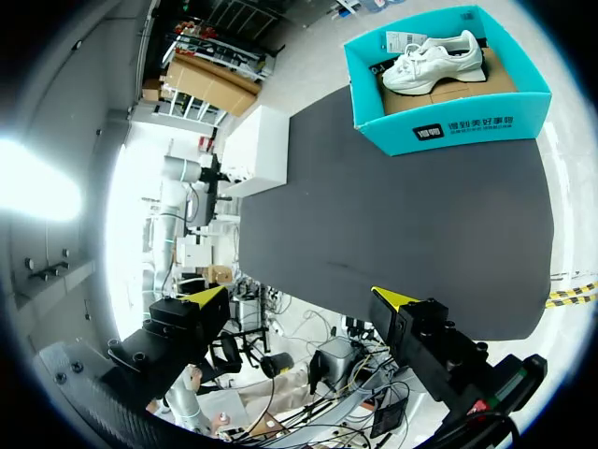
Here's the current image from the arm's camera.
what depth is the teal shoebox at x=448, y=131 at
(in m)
About 0.260 m
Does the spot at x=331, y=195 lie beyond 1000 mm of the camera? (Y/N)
N
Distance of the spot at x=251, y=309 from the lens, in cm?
About 198.5 cm
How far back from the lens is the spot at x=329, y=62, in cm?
About 168.6 cm
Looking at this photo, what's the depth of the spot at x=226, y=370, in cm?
About 167.1 cm
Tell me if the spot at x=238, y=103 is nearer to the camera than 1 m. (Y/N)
N
